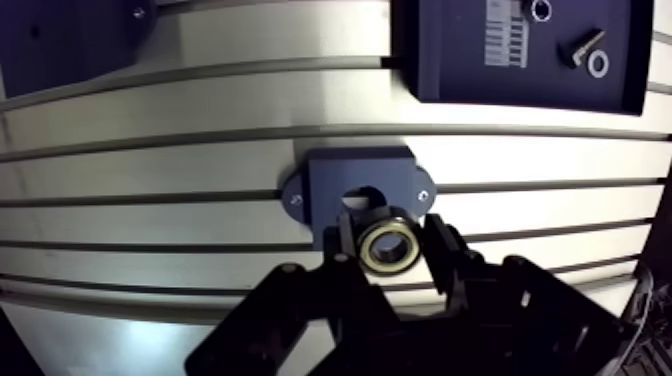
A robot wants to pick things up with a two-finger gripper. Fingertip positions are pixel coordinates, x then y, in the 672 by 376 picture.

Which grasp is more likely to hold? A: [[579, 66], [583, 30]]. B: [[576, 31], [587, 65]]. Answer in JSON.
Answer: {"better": "B", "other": "slips"}

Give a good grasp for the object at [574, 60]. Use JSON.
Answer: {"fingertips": [[565, 18], [593, 78]]}

